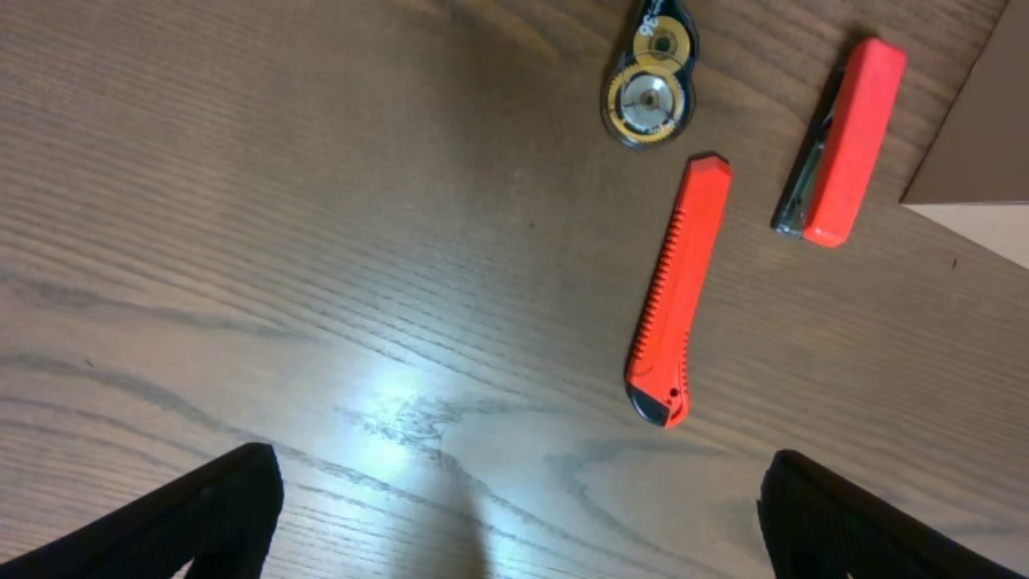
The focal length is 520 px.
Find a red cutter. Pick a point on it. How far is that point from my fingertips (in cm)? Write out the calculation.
Where the fingertips would meet: at (512, 475), depth ≈ 9.5 cm
Red cutter: at (655, 375), depth ≈ 28.3 cm
Ahead = object depth - fingertip depth = 28.3 - 9.5 = 18.8 cm
Right of the fingertips ≈ 7.6 cm
Down from the fingertips ≈ 1.2 cm
Straight-line distance = sqrt(ahead^2 + right^2 + down^2) = sqrt(18.8^2 + 7.6^2 + 1.2^2) = 20.3 cm
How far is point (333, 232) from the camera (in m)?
0.276
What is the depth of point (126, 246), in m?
0.271
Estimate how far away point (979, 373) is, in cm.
31.1
